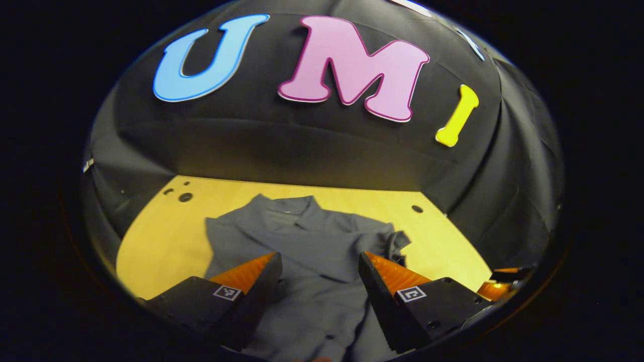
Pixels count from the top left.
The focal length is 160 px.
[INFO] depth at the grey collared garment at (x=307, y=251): 32 cm.
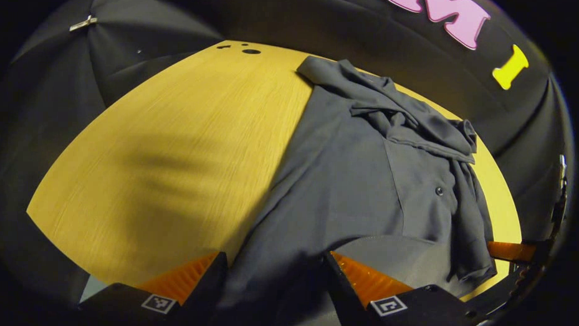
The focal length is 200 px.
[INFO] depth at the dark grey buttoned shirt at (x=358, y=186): 21 cm.
